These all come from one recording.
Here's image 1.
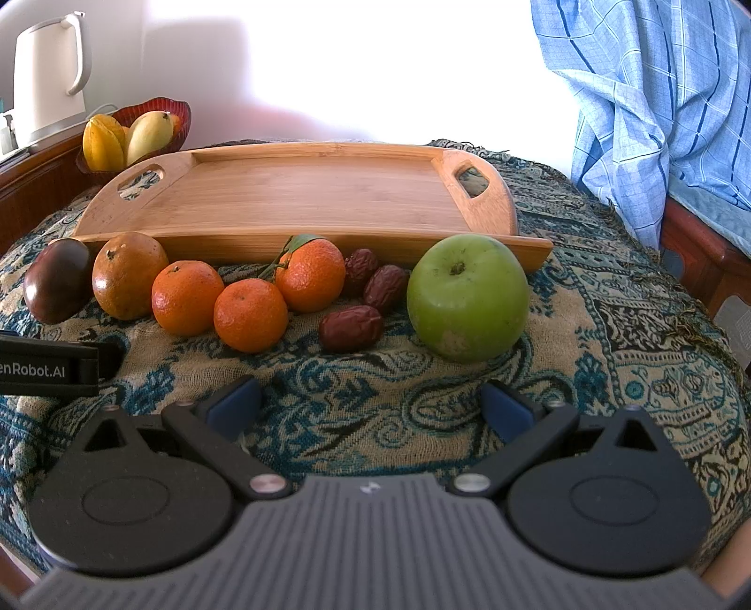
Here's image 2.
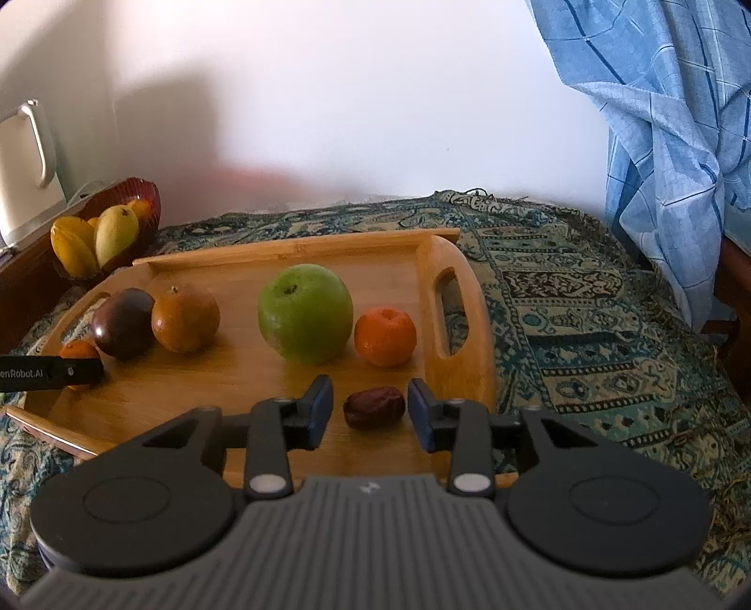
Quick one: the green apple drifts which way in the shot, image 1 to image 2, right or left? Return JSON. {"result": "left"}
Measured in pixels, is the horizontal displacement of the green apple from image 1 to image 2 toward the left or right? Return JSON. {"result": "left"}
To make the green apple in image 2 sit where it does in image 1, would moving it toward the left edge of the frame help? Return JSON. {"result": "no"}
